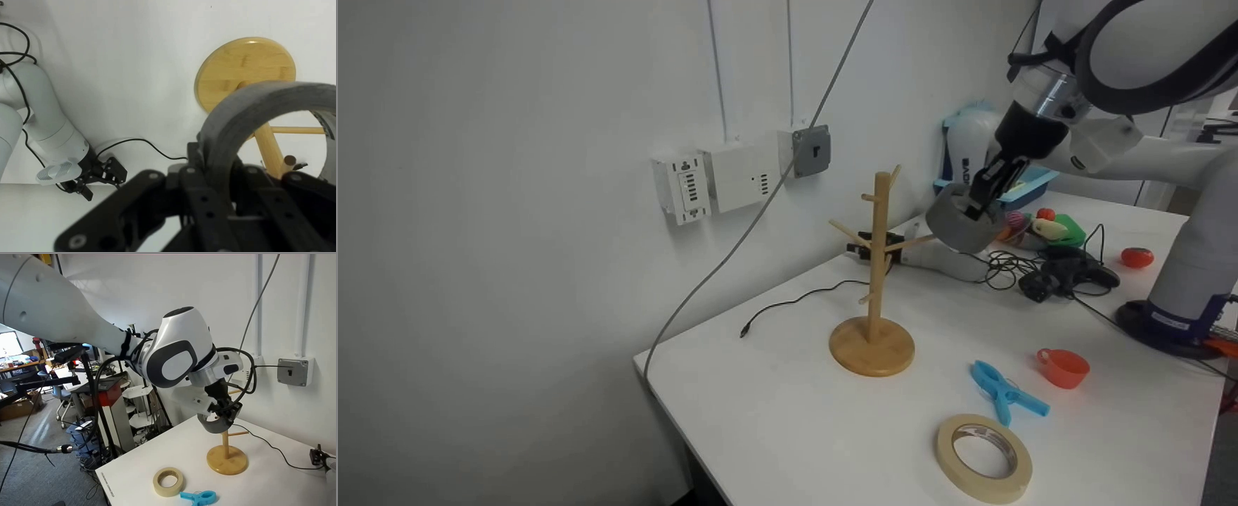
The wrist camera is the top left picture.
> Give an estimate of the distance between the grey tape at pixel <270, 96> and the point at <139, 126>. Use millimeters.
Close to 416 millimeters.
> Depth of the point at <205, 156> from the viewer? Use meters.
Somewhere near 0.135 meters.
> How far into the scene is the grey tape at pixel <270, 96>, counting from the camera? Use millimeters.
Roughly 119 millimeters from the viewpoint.
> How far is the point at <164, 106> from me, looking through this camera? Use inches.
The depth is 19.2 inches.
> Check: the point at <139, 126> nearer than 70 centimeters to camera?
Yes.
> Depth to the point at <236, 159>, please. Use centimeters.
It's about 14.1 centimeters away.
